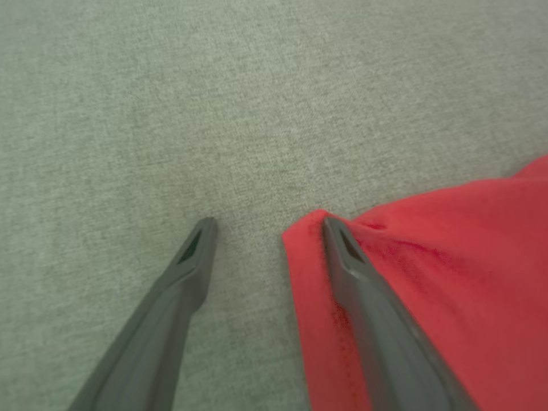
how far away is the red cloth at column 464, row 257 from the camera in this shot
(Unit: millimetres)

approximately 99 millimetres

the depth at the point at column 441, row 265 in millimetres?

approximately 100 millimetres

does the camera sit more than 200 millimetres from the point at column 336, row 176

no

